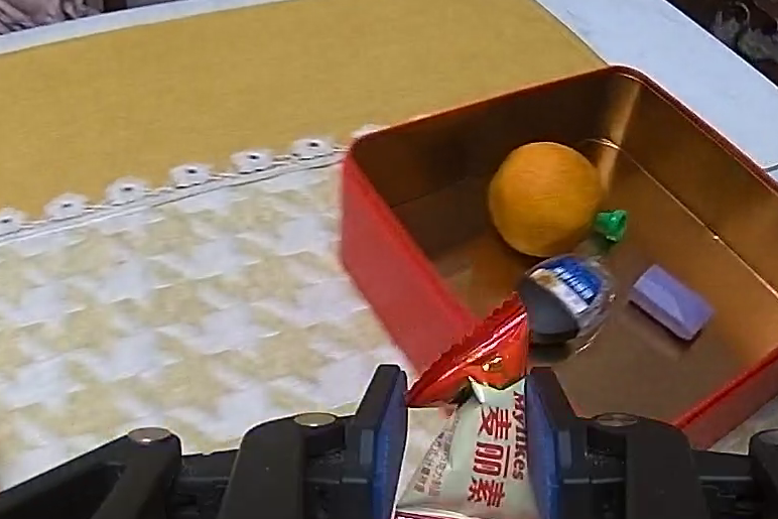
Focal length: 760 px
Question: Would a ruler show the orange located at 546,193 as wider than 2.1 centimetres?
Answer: Yes

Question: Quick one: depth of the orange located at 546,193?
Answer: Approx. 33.5 centimetres

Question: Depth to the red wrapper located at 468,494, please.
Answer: Approx. 13.7 centimetres

